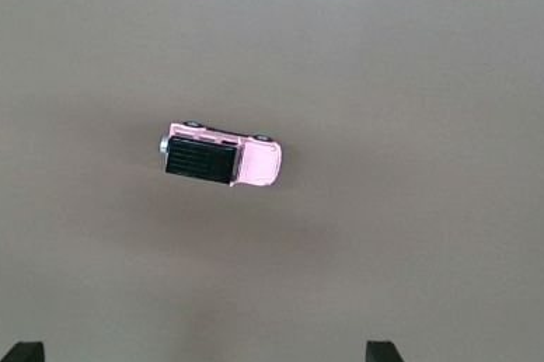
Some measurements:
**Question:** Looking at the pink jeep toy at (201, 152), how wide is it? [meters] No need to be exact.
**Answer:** 0.06 meters.

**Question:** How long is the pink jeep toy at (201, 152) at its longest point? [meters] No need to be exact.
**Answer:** 0.13 meters.

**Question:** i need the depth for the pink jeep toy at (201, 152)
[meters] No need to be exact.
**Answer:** 0.57 meters.

